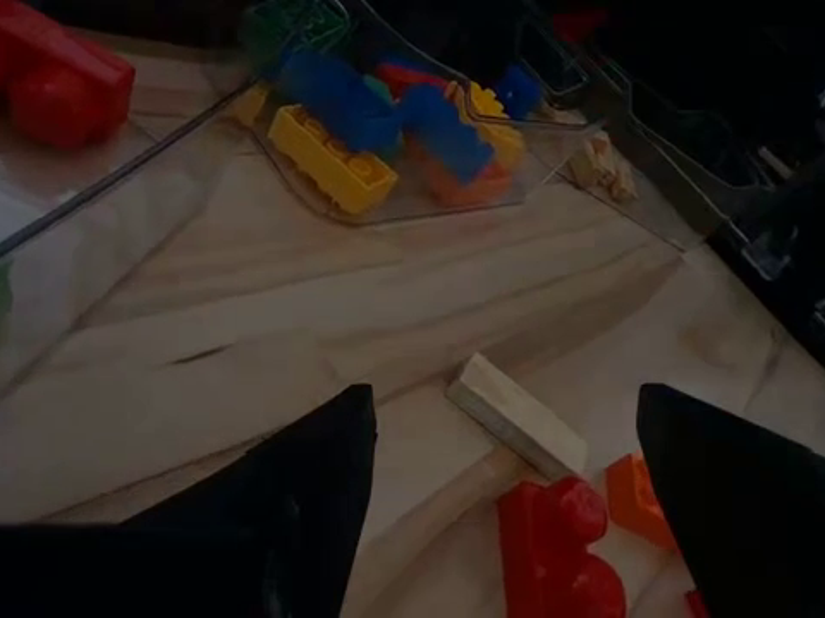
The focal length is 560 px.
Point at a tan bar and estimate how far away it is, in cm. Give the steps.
Pixel: (516, 414)
Opposite edges: (459, 372), (584, 474)
Size in the image = sqrt((584 - 459)^2 + (474 - 372)^2) = 161 px
Real size ≈ 8.1 cm
Distance from the camera = focal length * real size / size in the image = 560 * 8.1 / 161 = 28.2 cm
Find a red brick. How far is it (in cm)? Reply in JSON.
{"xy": [561, 541], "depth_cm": 22.6}
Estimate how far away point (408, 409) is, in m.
0.261
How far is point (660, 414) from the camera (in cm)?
9.5
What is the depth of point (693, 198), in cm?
62.9
